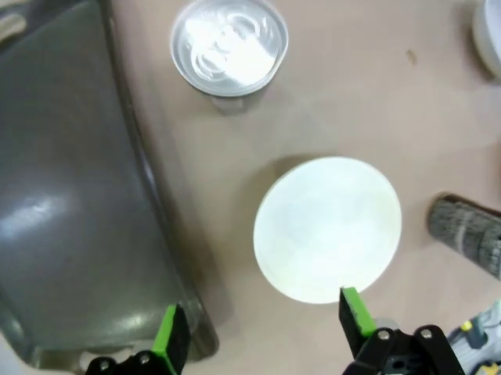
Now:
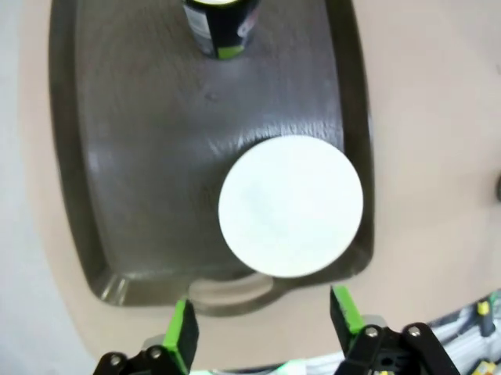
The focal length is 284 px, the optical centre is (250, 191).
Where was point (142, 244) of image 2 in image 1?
[41, 324]
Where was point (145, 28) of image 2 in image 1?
out of view
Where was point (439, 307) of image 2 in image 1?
hidden
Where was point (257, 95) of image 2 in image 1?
[69, 201]
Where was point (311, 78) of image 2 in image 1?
[109, 171]
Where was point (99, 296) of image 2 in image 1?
[28, 361]
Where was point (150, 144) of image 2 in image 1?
[17, 252]
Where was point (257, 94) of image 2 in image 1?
[69, 199]
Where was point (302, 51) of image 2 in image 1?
[96, 143]
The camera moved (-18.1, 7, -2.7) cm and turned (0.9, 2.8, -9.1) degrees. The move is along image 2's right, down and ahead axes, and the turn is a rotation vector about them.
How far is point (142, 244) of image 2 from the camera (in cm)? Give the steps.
Same point in image 1: (41, 324)
Lens distortion: too large to triangulate
Estimated depth ≈ 26.2 cm
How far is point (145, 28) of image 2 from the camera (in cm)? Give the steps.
Same point in image 1: out of view, so can't triangulate
Estimated depth ≈ 22.0 cm
